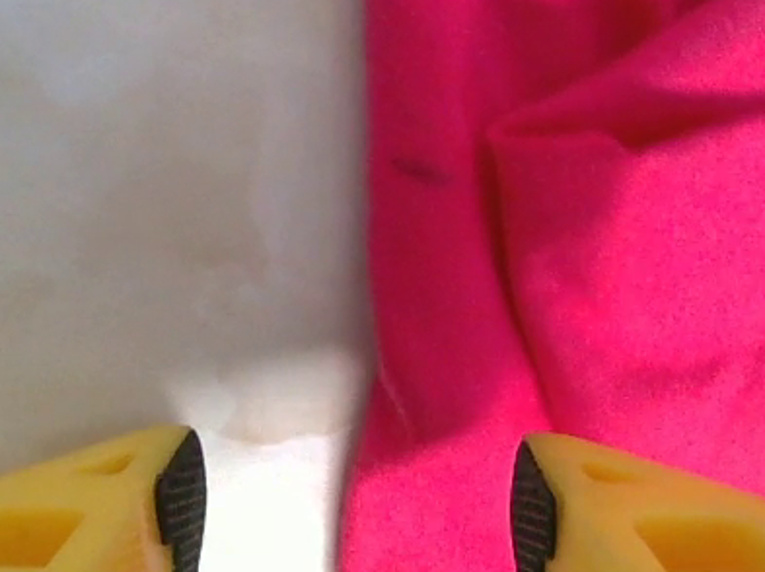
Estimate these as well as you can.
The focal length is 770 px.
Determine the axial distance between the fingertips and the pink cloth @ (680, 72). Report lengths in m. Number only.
0.03
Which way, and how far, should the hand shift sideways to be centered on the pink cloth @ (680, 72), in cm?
4 to the right
